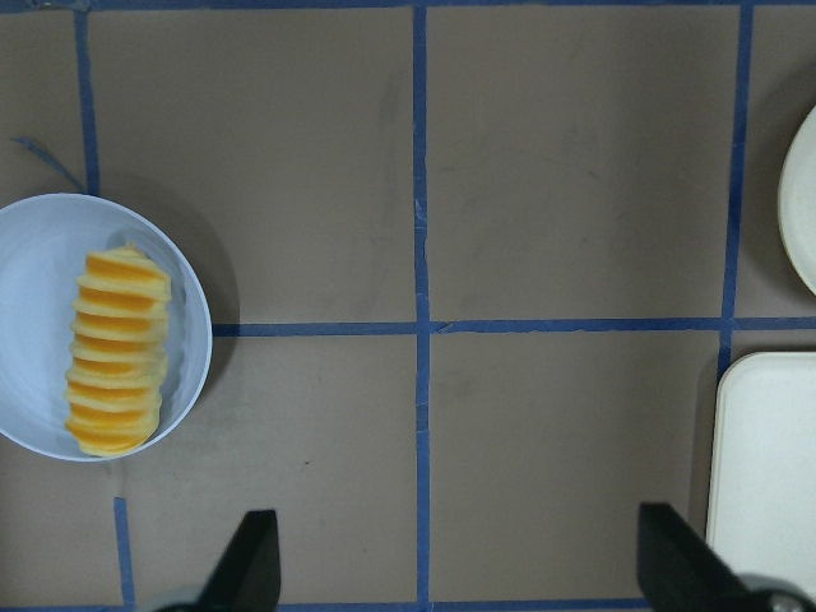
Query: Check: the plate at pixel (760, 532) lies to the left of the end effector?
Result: no
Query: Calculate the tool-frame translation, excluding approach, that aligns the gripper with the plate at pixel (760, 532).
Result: 27 centimeters right, 16 centimeters down.
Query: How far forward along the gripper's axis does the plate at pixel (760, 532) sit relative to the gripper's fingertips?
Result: 31 centimeters.
